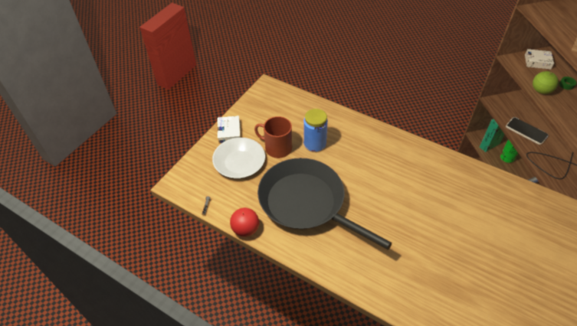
**Question:** Straight-line distance, the spot at pixel column 410, row 158 to the box at column 228, row 128?
**Answer:** 0.56 m.

**Question:** Where along the depth axis is the spot at pixel column 201, row 212, counting from the camera?
**Answer:** 1.34 m.

**Question:** Find the depth of the mug at column 277, row 143.
**Answer:** 1.40 m.

